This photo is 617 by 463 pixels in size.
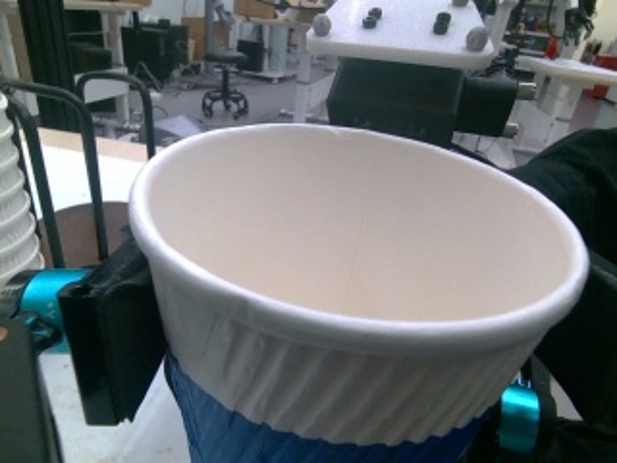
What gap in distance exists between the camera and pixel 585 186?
29.2 centimetres

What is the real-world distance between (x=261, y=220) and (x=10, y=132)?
0.194m

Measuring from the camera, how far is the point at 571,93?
3.021 metres

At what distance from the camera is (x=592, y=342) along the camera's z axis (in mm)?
75

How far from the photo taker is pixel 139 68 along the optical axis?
3.562 m

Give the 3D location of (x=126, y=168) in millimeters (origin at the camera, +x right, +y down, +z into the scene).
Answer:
(-217, -75, 496)

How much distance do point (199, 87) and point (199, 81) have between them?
9.7 centimetres

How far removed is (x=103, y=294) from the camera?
0.066 m

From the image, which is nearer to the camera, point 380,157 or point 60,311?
point 60,311

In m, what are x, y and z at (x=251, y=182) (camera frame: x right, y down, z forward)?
(-0.013, -0.011, 0.094)

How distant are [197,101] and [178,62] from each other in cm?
75.2

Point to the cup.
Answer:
[359,290]

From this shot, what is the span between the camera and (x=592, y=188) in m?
0.292

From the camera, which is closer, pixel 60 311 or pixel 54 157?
pixel 60 311

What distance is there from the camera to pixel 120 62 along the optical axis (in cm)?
261.9

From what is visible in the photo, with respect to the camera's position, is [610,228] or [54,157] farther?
[54,157]

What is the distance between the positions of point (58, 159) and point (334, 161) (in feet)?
1.664

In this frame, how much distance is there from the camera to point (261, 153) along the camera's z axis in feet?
0.306
